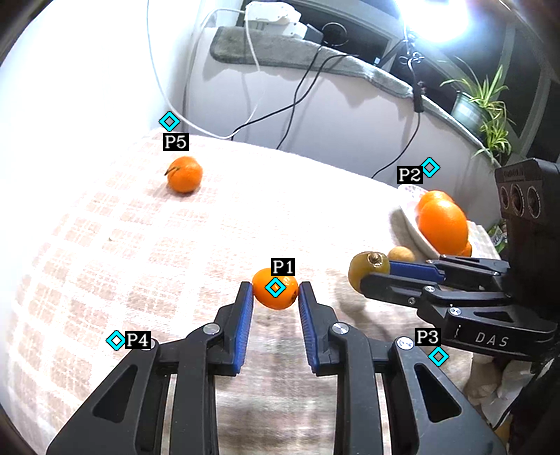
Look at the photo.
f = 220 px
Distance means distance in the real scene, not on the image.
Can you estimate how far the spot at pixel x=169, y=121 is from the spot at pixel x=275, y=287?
412 mm

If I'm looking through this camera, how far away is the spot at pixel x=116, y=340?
97 mm

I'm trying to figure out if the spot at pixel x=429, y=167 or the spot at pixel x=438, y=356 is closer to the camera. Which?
The spot at pixel x=438, y=356

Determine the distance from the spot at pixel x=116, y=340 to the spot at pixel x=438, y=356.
265 mm

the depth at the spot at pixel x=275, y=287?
114 mm

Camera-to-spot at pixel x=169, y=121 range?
355 mm

